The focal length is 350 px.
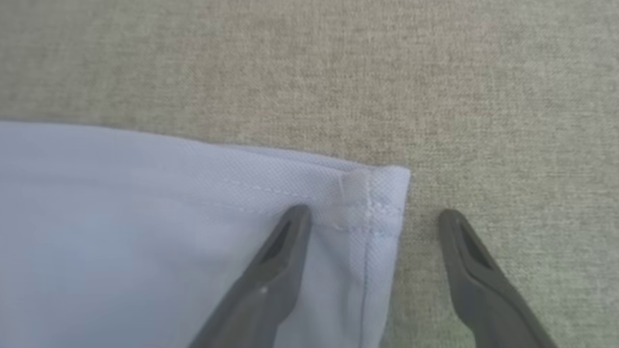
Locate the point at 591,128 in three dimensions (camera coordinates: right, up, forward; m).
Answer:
(0.092, 0.015, 0.104)

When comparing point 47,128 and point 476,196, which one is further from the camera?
point 47,128

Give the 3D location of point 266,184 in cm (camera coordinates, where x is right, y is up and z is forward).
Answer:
(-1.3, -0.4, 11.7)

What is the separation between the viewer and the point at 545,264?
9.5cm

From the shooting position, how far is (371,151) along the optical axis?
114 millimetres

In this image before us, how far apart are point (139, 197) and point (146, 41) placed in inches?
2.39

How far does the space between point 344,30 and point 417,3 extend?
29 mm

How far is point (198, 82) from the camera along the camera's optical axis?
134 millimetres

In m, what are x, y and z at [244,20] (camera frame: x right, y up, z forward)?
(-0.023, 0.057, 0.137)

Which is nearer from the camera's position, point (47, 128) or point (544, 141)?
point (544, 141)

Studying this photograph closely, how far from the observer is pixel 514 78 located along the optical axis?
0.114 m

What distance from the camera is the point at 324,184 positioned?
0.359 feet

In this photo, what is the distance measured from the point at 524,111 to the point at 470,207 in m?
0.039

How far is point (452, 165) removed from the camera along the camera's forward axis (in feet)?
0.348

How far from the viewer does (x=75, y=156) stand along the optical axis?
0.423 ft

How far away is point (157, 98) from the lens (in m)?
0.134

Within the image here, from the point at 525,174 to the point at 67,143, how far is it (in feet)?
0.495

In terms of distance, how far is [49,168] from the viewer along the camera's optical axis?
0.129m

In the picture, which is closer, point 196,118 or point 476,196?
point 476,196

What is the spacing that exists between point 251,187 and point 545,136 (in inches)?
3.79
